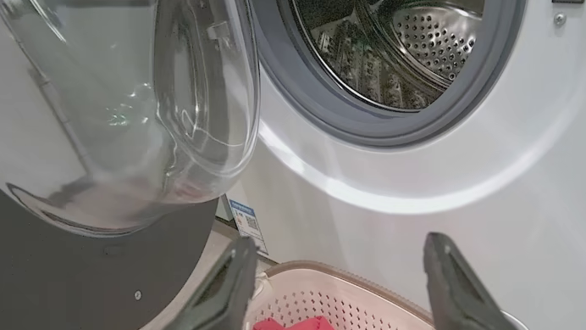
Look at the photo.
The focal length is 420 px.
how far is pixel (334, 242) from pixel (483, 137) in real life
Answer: 291 mm
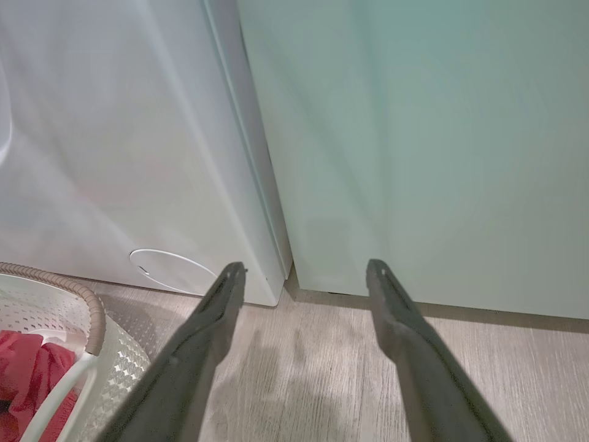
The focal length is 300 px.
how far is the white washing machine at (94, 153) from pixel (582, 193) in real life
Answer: 296 mm
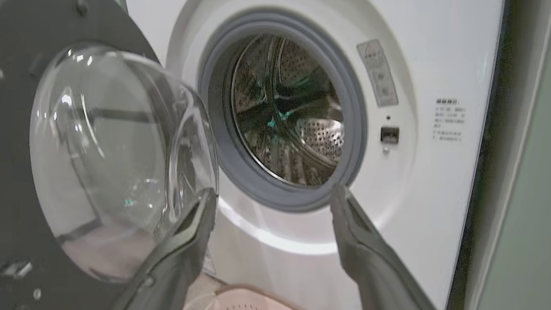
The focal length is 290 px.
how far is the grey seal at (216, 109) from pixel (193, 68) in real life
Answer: 89 mm
